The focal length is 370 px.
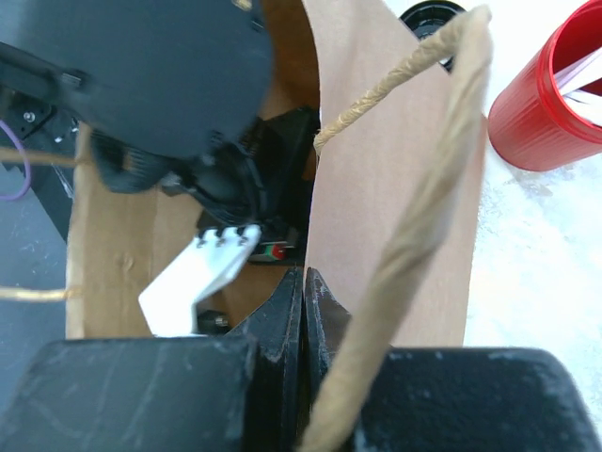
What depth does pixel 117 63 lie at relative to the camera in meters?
0.089

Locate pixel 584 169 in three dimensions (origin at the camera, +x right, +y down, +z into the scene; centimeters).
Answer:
(30.0, -6.8, 39.7)

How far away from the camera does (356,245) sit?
16.9 cm

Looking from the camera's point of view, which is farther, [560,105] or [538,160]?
[538,160]

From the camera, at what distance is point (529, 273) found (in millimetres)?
408

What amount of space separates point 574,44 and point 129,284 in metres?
0.388

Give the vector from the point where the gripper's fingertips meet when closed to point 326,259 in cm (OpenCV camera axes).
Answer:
(0.9, -0.6, 0.4)

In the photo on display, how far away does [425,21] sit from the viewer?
0.416m

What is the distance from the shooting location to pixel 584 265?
1.304 ft

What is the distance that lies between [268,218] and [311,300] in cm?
8.5

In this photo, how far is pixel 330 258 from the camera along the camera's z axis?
0.155m

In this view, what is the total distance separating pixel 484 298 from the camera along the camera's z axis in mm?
417

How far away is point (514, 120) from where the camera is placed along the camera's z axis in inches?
13.56

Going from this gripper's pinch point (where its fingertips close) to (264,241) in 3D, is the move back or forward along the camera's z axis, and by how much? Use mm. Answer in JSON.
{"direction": "forward", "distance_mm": 40}

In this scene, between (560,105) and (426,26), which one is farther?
(426,26)

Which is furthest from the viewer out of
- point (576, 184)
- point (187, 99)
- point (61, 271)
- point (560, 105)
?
point (61, 271)

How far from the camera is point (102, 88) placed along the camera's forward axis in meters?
0.089

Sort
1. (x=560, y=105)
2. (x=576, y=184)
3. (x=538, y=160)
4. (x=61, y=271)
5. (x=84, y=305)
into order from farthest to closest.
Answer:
(x=61, y=271)
(x=576, y=184)
(x=538, y=160)
(x=560, y=105)
(x=84, y=305)

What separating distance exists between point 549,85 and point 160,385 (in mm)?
330

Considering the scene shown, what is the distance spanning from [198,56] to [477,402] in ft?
0.332

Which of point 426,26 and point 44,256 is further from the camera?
point 44,256

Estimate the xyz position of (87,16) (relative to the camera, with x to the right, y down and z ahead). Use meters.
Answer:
(-0.050, -0.049, 0.082)

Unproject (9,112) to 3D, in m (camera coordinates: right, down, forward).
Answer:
(-0.430, -0.172, 0.527)

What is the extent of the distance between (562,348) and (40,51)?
0.495m

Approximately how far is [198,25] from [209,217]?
0.128 m

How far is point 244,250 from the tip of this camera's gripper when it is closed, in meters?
0.048

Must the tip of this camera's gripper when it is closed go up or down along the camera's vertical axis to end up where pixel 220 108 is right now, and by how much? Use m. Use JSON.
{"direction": "up", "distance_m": 0.053}
